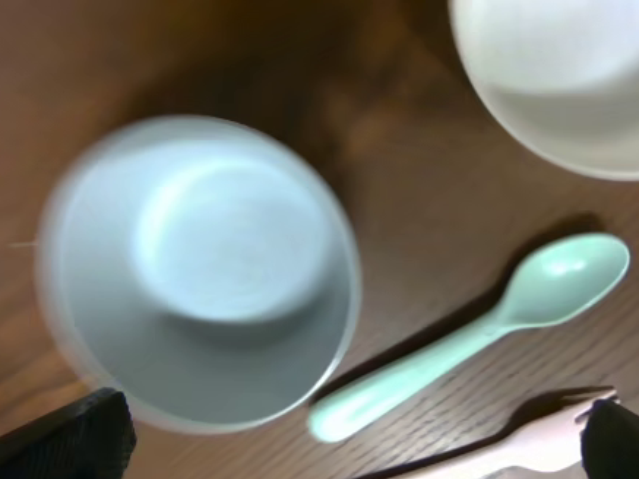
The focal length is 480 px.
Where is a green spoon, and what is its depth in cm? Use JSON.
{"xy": [568, 275], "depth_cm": 20.3}
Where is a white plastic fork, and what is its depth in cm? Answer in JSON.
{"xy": [538, 447], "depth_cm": 22.1}
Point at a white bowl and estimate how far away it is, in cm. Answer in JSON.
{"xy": [633, 86], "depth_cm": 19.5}
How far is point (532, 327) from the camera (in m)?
0.22
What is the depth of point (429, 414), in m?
0.23
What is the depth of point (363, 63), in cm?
20.4
